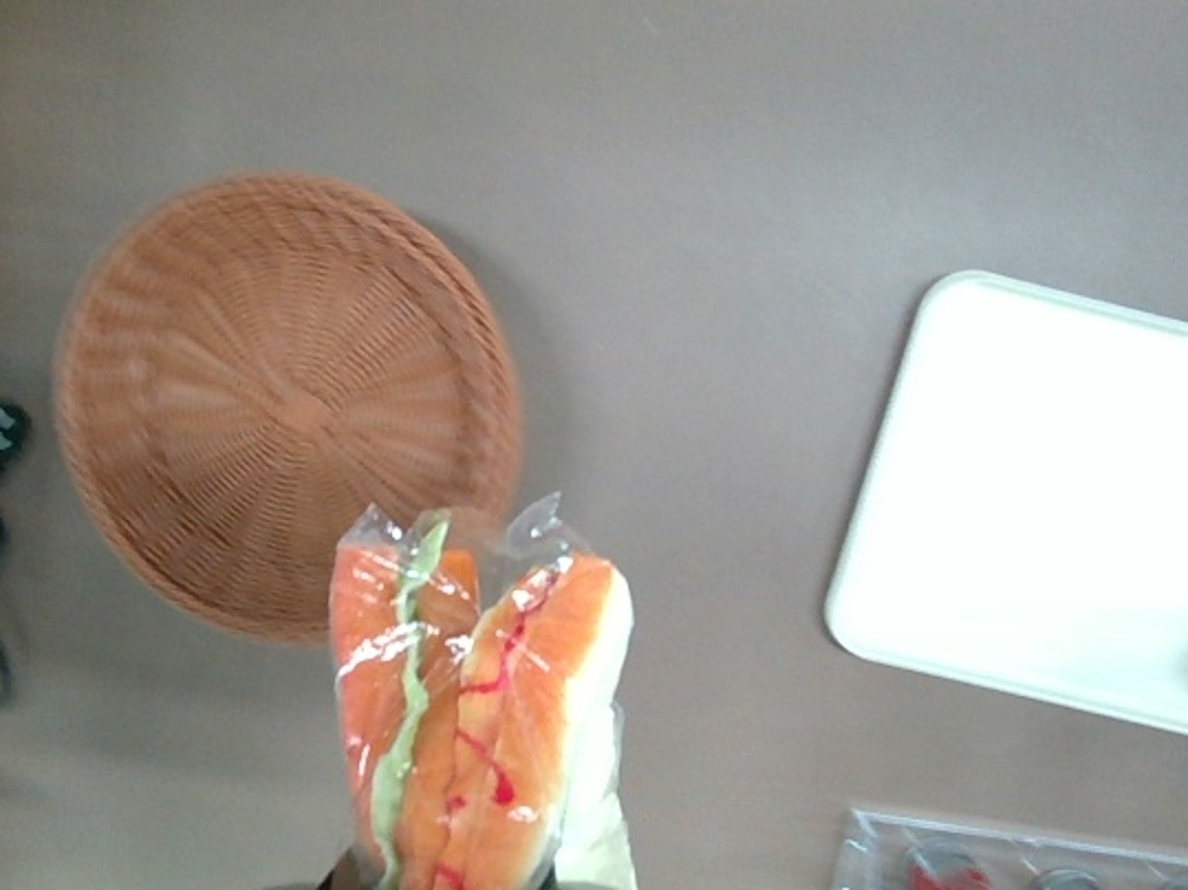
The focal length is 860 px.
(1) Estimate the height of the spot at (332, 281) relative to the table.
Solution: 1.5 cm
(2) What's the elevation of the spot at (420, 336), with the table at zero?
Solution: 1.6 cm
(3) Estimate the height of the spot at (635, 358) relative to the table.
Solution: 0.0 cm
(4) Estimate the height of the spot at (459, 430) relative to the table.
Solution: 1.8 cm
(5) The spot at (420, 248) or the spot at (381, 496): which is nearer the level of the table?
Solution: the spot at (381, 496)
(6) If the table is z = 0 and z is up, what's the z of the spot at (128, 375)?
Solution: 2.3 cm
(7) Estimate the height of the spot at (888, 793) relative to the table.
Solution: 0.0 cm
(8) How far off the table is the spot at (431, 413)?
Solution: 1.6 cm
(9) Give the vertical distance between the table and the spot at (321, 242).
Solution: 2.3 cm
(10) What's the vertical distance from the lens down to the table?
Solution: 57.6 cm
